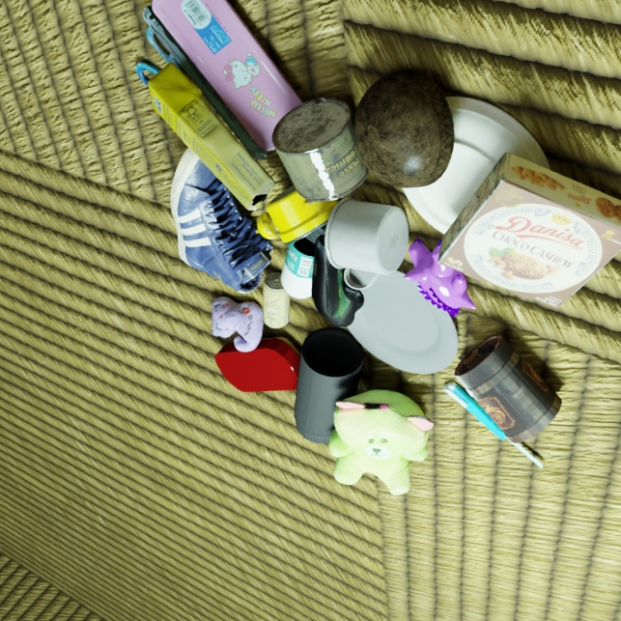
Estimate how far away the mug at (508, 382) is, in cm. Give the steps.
Edges: (470, 350), (543, 429)
Real size across the line of sight ~ 13.1 cm
Size in pixels = sqrt((543 - 470)**2 + (429 - 350)**2) = 108 px
Focal length ~ 890 px
Depth = focal length * real size / size in pixels = 890 * 13.1 / 108 = 108.0 cm
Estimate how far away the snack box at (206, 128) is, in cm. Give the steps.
Edges: (140, 61), (265, 201)
Real size across the line of sight ~ 21.7 cm
Size in pixels = sqrt((265 - 140)**2 + (201 - 61)**2) = 188 px
Depth = focal length * real size / size in pixels = 890 * 21.7 / 188 = 102.7 cm
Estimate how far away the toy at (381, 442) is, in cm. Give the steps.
Edges: (328, 443), (427, 443)
Real size across the line of sight ~ 14.1 cm
Size in pixels = 427 - 328 = 99 px
Depth = focal length * real size / size in pixels = 890 * 14.1 / 99 = 126.8 cm
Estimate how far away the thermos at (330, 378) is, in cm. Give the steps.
Edges: (338, 327), (314, 442)
Real size across the line of sight ~ 16.9 cm
Size in pixels = sqrt((338 - 314)**2 + (442 - 327)**2) = 117 px
Depth = focal length * real size / size in pixels = 890 * 16.9 / 117 = 128.6 cm
